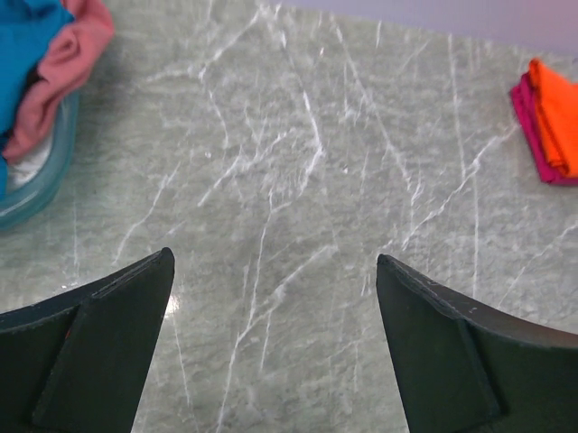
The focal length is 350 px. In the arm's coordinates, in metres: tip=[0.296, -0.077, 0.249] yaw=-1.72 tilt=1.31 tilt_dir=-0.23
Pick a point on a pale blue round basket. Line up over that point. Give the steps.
Pale blue round basket: pixel (24, 202)
Spot straight below the gripper: (212, 326)
Gap right in the image ≈ -0.158 m
Gap up in the image ≈ 0.072 m
Image right, in the arm's axes = (cos(yaw), sin(yaw)) = (cos(-1.72), sin(-1.72)) = (-0.149, -0.989)
Image up, in the arm's axes = (-sin(yaw), cos(yaw)) = (0.989, -0.149)
Move = gap right * image right + gap up * image up = -0.158 * (-0.149, -0.989) + 0.072 * (0.989, -0.149) = (0.095, 0.146) m
Target = tip + move = (0.296, -0.077) + (0.095, 0.146) = (0.391, 0.069) m
Length of the move = sqrt(0.095^2 + 0.146^2) = 0.174 m
Lined up before moving (within 0.02 m)? 0.174 >= 0.02, so no
